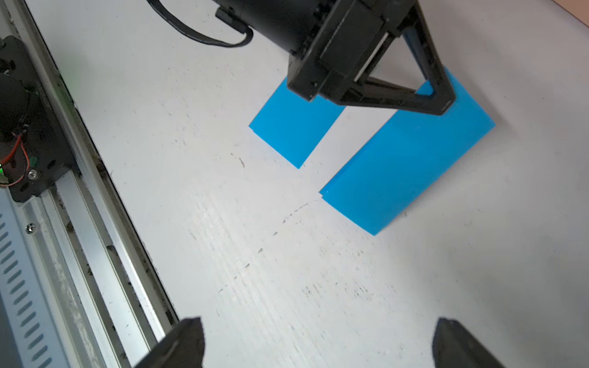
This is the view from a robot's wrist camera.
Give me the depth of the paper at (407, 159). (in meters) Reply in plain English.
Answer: The paper at (407, 159) sits 0.208 metres from the camera.
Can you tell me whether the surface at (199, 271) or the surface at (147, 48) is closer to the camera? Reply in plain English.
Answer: Of the surface at (199, 271) and the surface at (147, 48), nearest the camera position is the surface at (199, 271).
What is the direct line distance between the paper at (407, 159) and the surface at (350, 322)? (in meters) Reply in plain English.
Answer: A string stretched from the paper at (407, 159) to the surface at (350, 322) would measure 0.126 metres.
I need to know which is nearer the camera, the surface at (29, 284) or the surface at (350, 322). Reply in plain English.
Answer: Measured from the camera, the closer of the surface at (29, 284) and the surface at (350, 322) is the surface at (350, 322).
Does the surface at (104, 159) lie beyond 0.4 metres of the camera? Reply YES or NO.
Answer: NO.
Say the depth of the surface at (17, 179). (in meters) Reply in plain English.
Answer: The estimated depth of the surface at (17, 179) from the camera is 0.330 metres.
